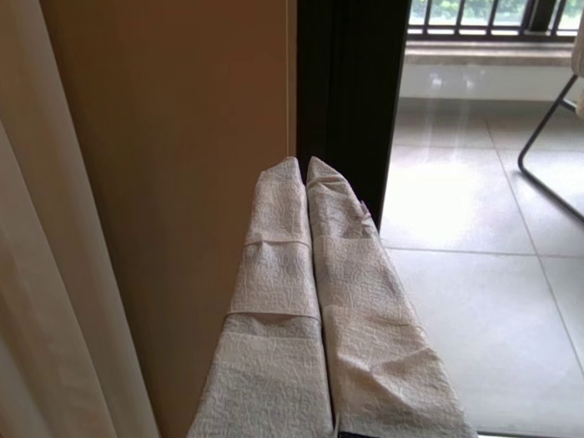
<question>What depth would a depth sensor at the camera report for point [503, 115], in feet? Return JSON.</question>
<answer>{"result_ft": 7.3}</answer>
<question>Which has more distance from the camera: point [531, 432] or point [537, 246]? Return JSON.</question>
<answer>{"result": "point [537, 246]"}</answer>
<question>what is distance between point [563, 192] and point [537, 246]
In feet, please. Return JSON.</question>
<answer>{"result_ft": 1.0}</answer>
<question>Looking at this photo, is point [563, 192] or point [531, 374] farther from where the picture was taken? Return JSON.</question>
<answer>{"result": "point [563, 192]"}</answer>
